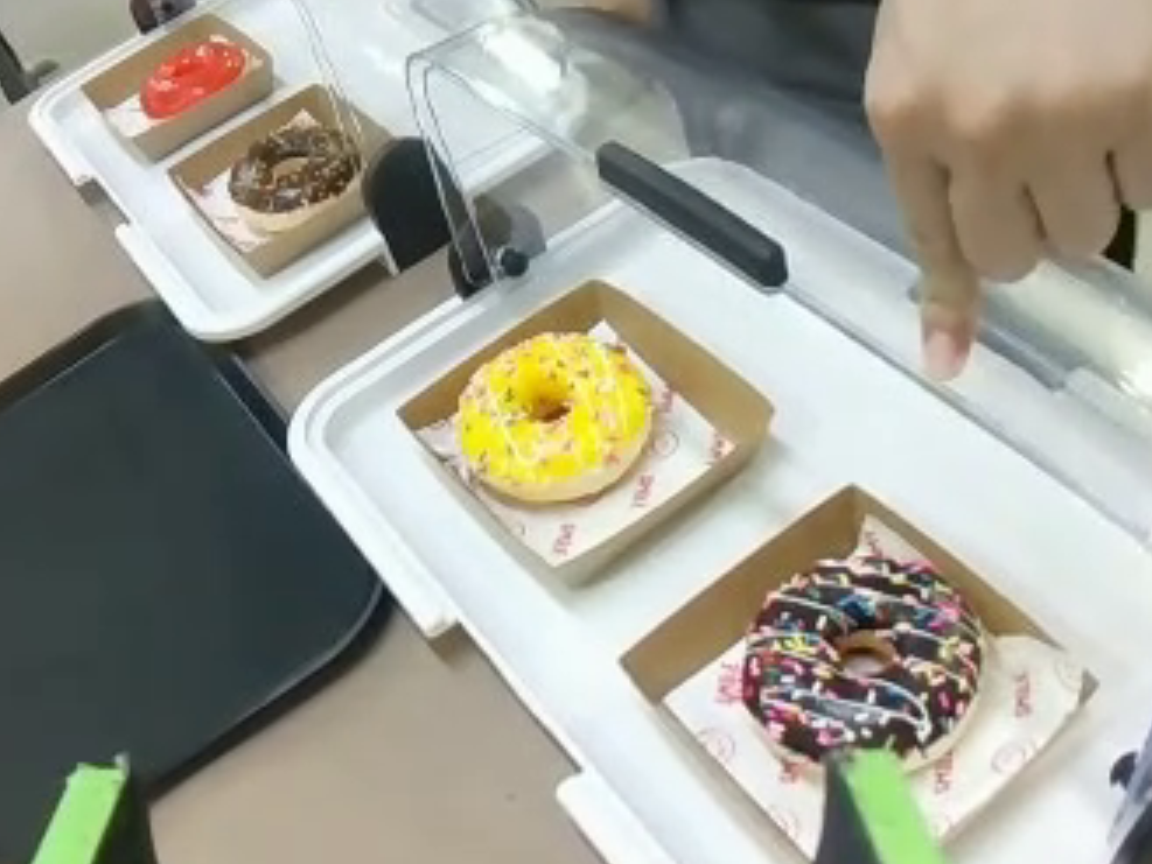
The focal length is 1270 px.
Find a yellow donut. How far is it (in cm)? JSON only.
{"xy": [554, 421], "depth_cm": 60.3}
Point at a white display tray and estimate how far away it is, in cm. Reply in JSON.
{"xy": [859, 421], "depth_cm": 57.2}
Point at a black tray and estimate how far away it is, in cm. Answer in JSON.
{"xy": [103, 571], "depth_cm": 65.8}
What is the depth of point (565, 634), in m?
0.54
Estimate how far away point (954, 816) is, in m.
0.42
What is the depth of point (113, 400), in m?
0.76
